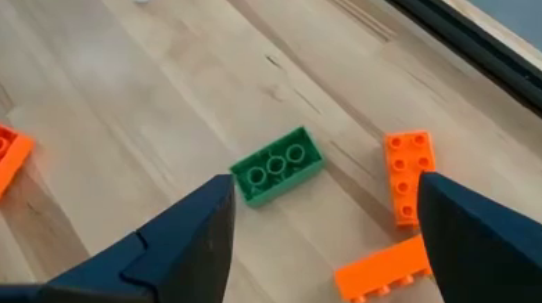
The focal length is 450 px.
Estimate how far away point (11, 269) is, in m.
0.35
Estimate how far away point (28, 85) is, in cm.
42.0
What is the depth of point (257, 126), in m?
0.36
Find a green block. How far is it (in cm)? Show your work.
Position in the image: (276, 165)
Opposite edges: (265, 147), (289, 187)
Apparent span = sqrt((289 - 265)^2 + (187 - 147)^2) = 47 px
Actual span ≈ 3.5 cm
Depth = focal length * actual span / apparent span = 450 * 3.5 / 47 = 33.5 cm
